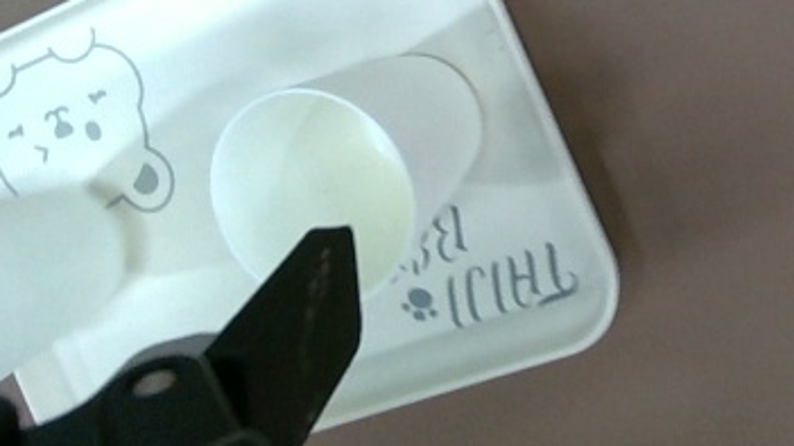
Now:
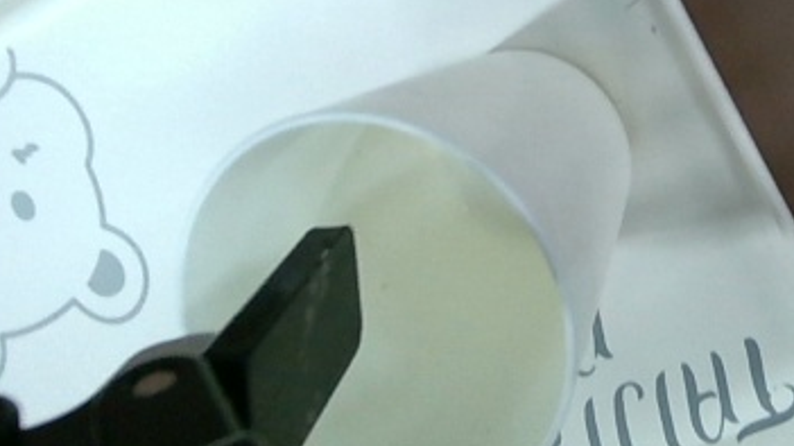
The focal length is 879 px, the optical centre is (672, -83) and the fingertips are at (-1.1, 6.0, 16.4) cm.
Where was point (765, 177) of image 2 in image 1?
[563, 146]
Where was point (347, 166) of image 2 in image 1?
[305, 120]
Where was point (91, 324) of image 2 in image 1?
[133, 212]
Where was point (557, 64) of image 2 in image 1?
[438, 64]
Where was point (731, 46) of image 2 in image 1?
[547, 62]
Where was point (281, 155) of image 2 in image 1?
[266, 112]
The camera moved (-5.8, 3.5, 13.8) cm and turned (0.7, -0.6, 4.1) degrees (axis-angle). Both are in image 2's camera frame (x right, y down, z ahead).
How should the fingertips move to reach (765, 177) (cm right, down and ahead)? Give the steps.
Match in image 1: (563, 146)
Lens distortion: small
Corrected for the turn = (563, 146) rotated by (-0.7, 0.6, -4.1) degrees = (589, 164)
Disparity in x = 589 - 765 = -176 px
Pixels from centre = 589 - 672 = -83 px
Depth = (focal length · move right - pixels from centre · move ahead) / disparity = (879 · (-5.8) - (-83) · 13.8) / (-176) = (-5098.2 - (-1145.4)) / (-176) = -3952.8 / (-176) = 22.5 cm
Right of the camera = (x - centre x) · depth / focal length = (765 - 672) · 22.5 / 879 = 2.4 cm
Down from the camera = (y - centre y) · depth / focal length = (177 - (-83)) · 22.5 / 879 = 6.7 cm
From the fingertips = (right, down, depth) - fingertips = (2.4, 6.7, 22.5) - (-1.1, 6.0, 16.4) = (3.5, 0.7, 6.1) cm
Would closing now pinch that exact spot? no
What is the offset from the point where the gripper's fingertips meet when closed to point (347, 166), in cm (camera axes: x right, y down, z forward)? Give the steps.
Match in image 1: (305, 120)
Lens distortion: small, but there's too little parallax to triangulate reliably
Depth ≈ 19.2 cm
Right of the camera = (x - centre x) · depth / focal length = (347 - 672) · 19.2 / 879 = -7.1 cm
Down from the camera = (y - centre y) · depth / focal length = (166 - (-83)) · 19.2 / 879 = 5.4 cm
From the fingertips = (right, down, depth) - fingertips = (-7.1, 5.4, 19.2) - (-1.1, 6.0, 16.4) = (-6.0, -0.6, 2.8) cm
Would closing now pinch that exact spot? no
